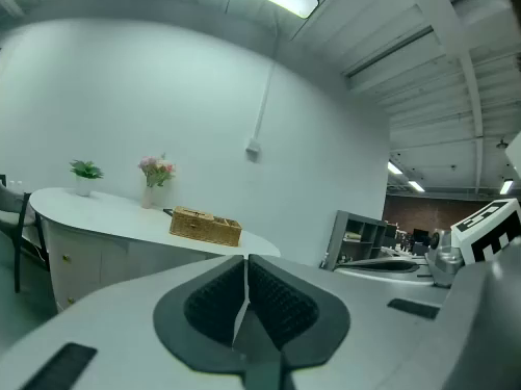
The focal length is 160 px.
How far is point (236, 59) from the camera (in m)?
1.19
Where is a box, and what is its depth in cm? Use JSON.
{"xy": [206, 226], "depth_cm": 66.0}
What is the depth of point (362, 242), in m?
1.48
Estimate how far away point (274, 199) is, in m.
1.28
